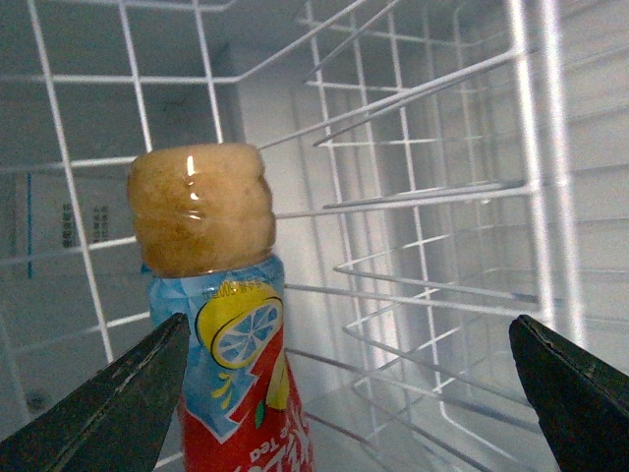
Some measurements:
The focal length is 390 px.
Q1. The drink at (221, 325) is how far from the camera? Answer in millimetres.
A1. About 147 mm from the camera.

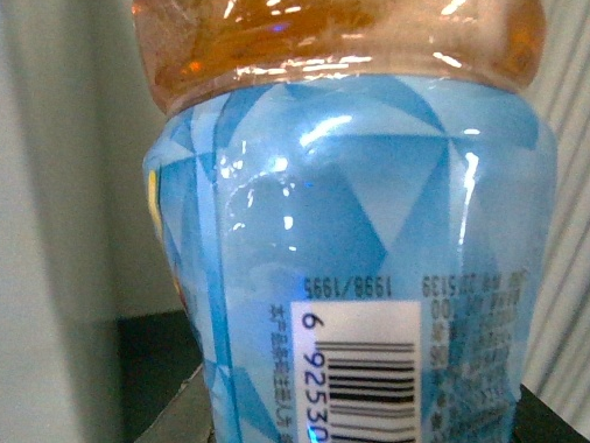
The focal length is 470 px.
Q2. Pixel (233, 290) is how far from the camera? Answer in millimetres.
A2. About 66 mm from the camera.

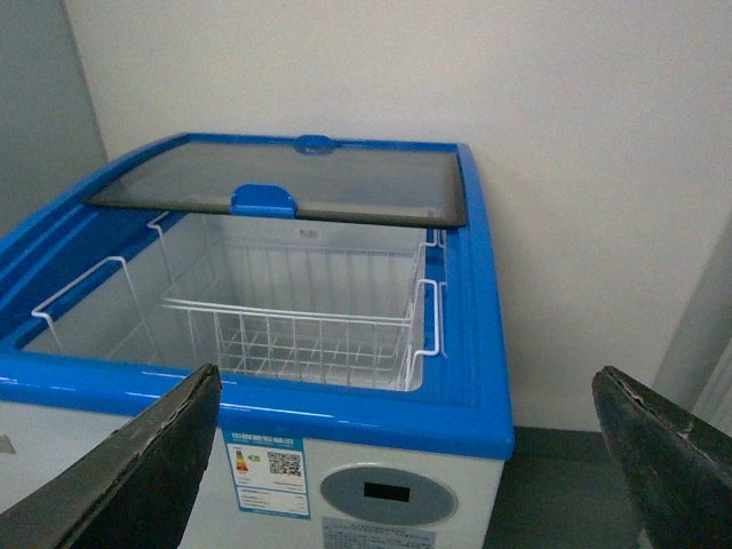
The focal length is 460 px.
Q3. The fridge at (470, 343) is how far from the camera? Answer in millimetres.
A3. About 382 mm from the camera.

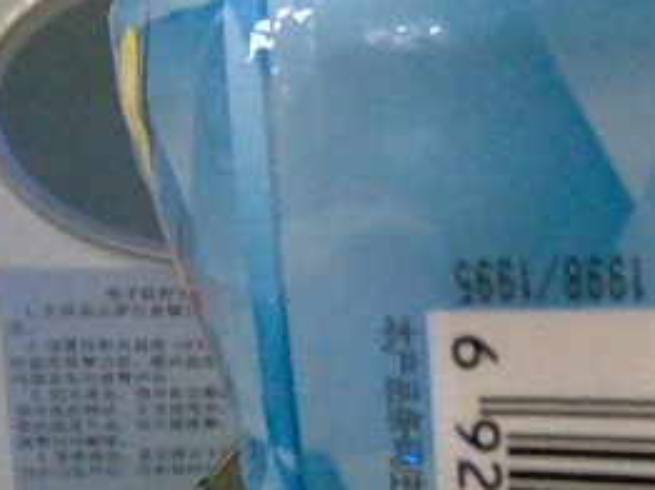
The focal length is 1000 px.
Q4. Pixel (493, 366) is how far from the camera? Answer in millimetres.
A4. About 61 mm from the camera.

